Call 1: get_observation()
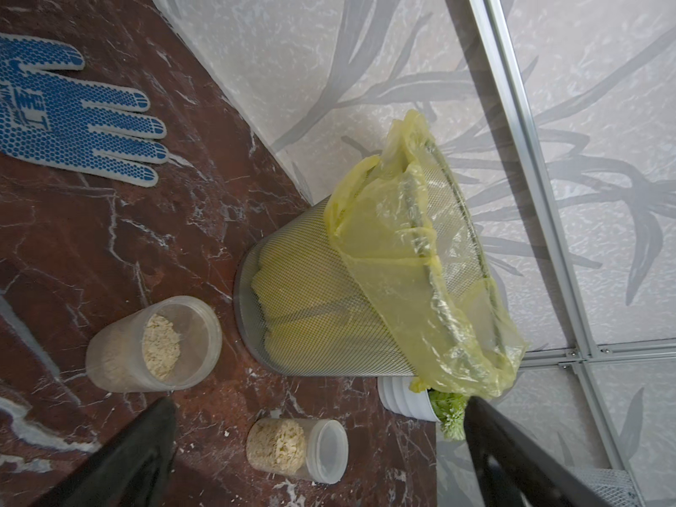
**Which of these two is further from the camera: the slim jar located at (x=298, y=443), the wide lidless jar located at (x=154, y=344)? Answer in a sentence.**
Ranking the slim jar located at (x=298, y=443) and the wide lidless jar located at (x=154, y=344) by depth, the farther comes out as the slim jar.

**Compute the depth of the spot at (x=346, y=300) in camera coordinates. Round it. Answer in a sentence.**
In this image, the depth of the spot at (x=346, y=300) is roughly 28 cm.

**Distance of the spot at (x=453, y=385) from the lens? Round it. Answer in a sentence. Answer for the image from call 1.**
From the lens, the spot at (x=453, y=385) is about 25 cm away.

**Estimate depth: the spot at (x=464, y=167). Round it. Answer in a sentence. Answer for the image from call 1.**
The estimated depth of the spot at (x=464, y=167) from the camera is 54 cm.

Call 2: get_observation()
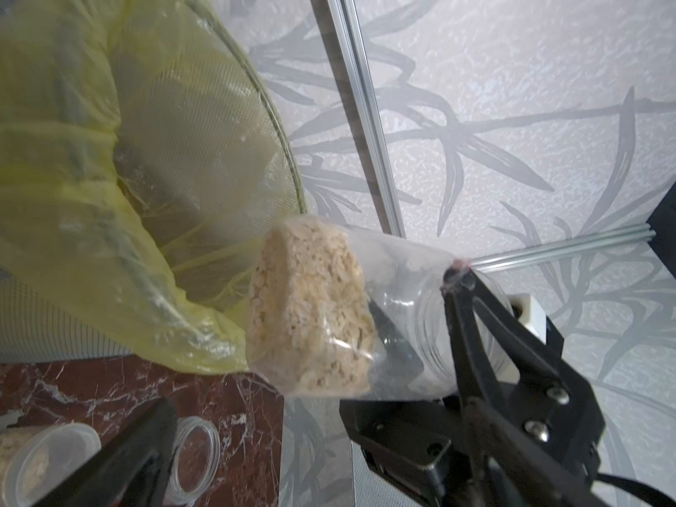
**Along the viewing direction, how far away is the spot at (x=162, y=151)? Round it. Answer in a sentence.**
The depth of the spot at (x=162, y=151) is 33 cm.

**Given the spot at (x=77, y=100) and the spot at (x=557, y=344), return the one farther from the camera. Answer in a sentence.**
Comparing how far the spot at (x=77, y=100) and the spot at (x=557, y=344) are from the camera, the farther is the spot at (x=557, y=344).

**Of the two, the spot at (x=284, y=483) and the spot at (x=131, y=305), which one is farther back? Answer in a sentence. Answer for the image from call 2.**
Comparing the spot at (x=131, y=305) and the spot at (x=284, y=483), the more distant object is the spot at (x=284, y=483).

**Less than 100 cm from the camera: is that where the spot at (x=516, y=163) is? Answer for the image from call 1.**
Yes

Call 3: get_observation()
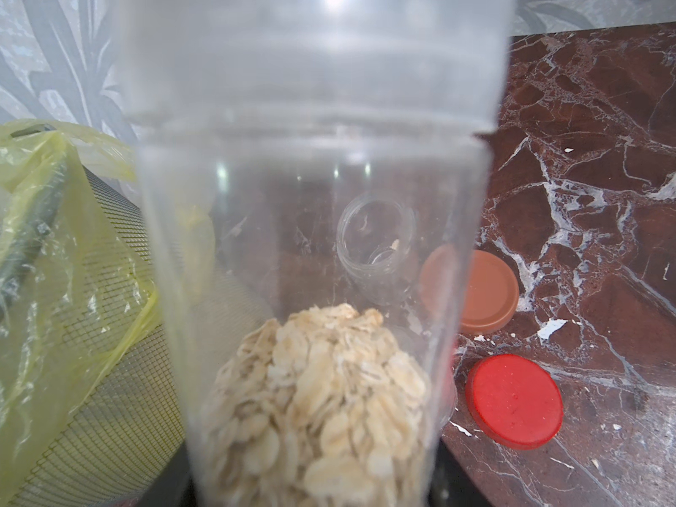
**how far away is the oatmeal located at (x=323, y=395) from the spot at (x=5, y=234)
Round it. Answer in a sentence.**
Going straight from the spot at (x=5, y=234) to the oatmeal located at (x=323, y=395) covers 16 cm.

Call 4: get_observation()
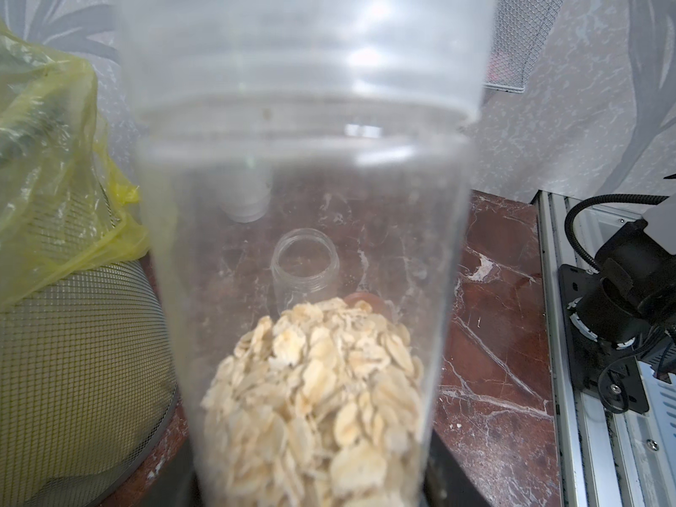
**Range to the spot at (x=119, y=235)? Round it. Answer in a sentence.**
From the lens, the spot at (x=119, y=235) is about 18 cm away.

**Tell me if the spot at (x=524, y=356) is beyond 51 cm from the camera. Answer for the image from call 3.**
No

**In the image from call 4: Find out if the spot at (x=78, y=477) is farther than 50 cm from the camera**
No

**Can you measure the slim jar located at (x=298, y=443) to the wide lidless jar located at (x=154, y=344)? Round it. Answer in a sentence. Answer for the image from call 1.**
The segment joining the slim jar located at (x=298, y=443) and the wide lidless jar located at (x=154, y=344) has a length of 18 cm.

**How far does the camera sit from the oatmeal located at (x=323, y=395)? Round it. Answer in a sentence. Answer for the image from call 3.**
The photo places the oatmeal located at (x=323, y=395) at a depth of 6 cm.

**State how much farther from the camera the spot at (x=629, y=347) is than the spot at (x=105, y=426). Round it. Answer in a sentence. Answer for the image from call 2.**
Taking the spot at (x=105, y=426) as the reference, the spot at (x=629, y=347) is farther away by 31 cm.

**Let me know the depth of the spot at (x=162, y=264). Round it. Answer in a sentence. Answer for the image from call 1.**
The photo places the spot at (x=162, y=264) at a depth of 33 cm.

